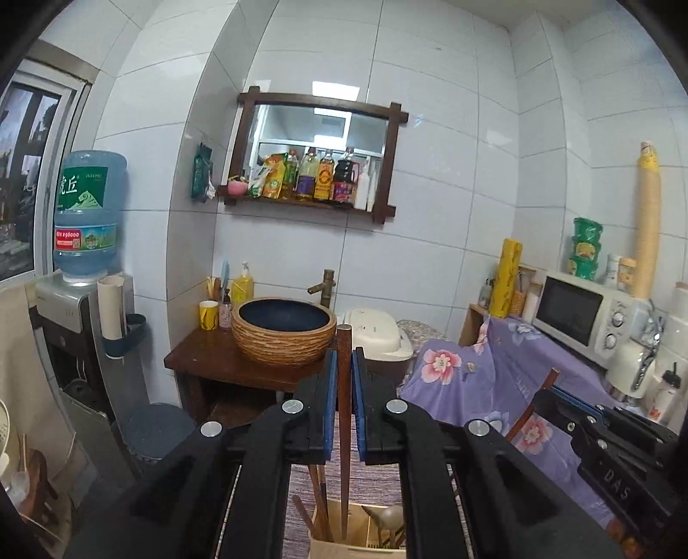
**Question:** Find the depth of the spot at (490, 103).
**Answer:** 103 cm or so.

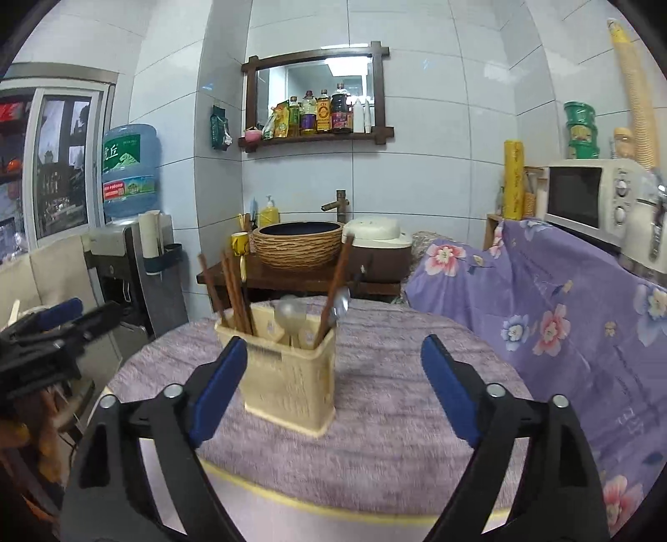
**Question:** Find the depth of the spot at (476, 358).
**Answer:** 42 cm or so.

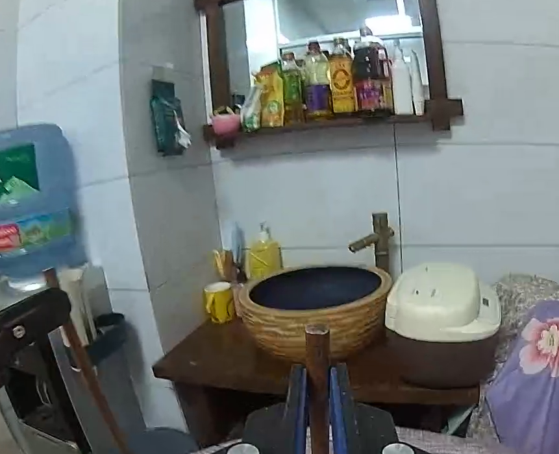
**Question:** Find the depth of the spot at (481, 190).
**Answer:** 104 cm or so.

